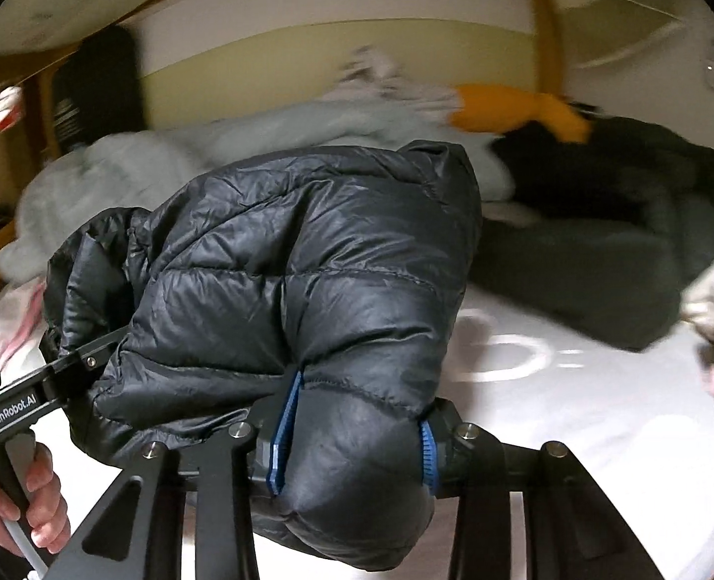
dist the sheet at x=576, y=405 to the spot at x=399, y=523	268 millimeters.
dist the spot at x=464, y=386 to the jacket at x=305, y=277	243 millimeters.
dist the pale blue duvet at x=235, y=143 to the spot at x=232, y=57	458 millimeters.
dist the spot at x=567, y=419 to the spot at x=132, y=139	1042 millimeters.
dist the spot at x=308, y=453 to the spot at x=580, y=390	312 millimeters.
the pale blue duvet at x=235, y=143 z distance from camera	620 millimeters.
